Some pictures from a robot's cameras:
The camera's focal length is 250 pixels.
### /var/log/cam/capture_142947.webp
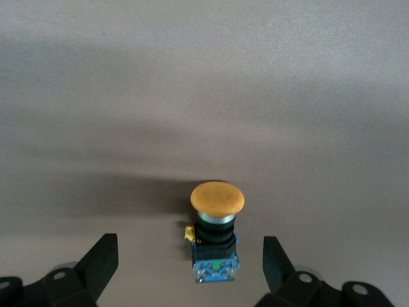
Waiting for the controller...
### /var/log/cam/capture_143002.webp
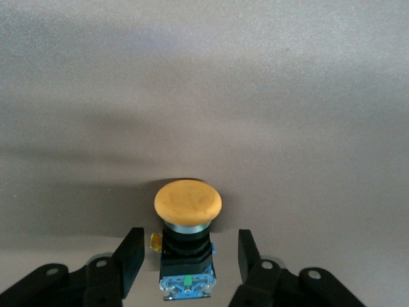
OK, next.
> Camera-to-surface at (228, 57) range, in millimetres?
130 millimeters.
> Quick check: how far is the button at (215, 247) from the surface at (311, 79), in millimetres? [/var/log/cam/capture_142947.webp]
135 millimeters.
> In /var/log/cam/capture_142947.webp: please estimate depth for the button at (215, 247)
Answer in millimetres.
175 millimeters.
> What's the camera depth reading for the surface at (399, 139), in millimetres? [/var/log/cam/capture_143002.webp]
164 millimeters.
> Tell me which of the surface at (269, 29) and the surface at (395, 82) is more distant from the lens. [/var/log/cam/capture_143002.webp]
The surface at (395, 82).
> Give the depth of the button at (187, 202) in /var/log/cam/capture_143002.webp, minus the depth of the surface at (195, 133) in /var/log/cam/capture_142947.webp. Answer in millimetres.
-39 millimeters.
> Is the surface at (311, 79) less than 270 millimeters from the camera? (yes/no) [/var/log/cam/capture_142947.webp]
Yes.
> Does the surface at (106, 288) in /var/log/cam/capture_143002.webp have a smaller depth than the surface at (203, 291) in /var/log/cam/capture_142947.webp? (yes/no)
Yes.
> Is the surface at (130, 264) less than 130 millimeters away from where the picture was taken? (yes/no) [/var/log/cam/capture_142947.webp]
No.
